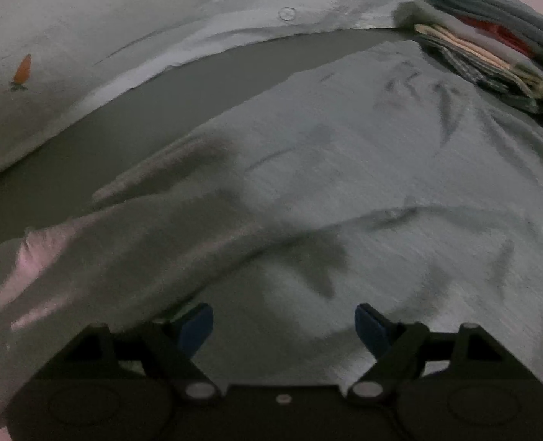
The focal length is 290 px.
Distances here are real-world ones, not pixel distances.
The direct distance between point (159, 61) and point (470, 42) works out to 19in.
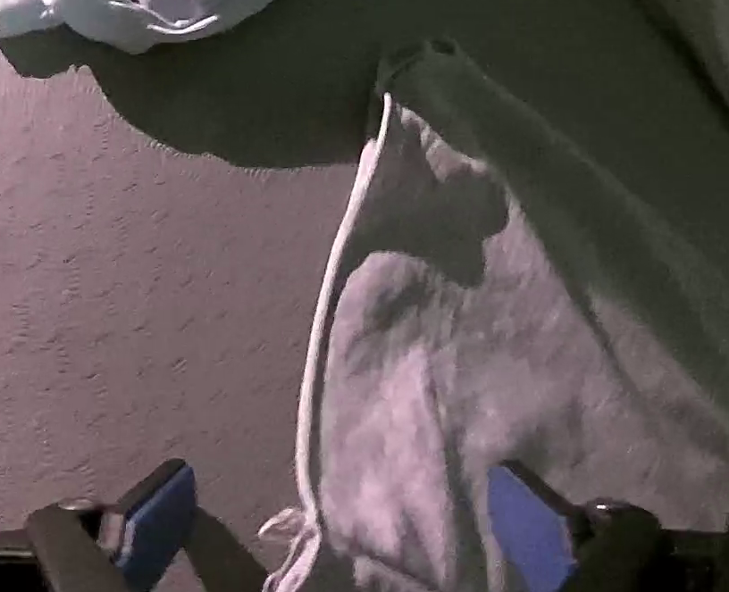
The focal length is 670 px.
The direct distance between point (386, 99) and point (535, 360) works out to 5in.
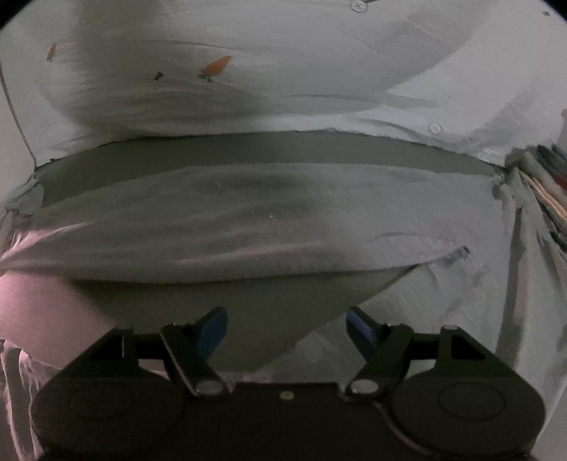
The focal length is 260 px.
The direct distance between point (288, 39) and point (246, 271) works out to 14in.
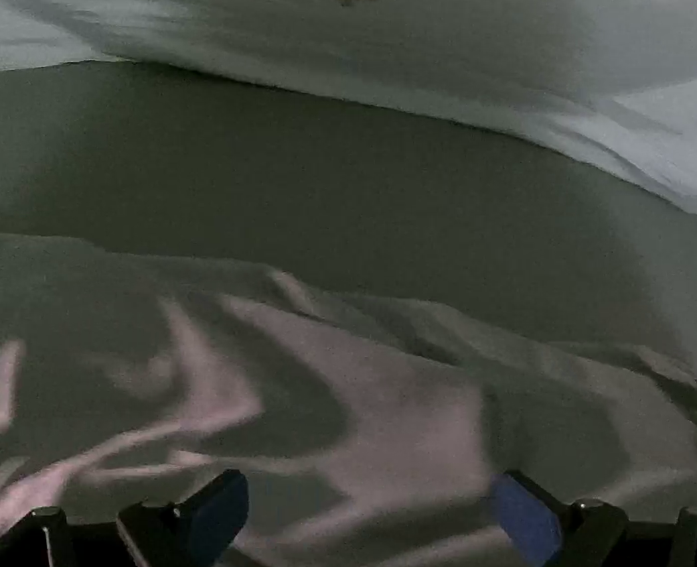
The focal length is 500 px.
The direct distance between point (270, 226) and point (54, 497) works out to 11in.
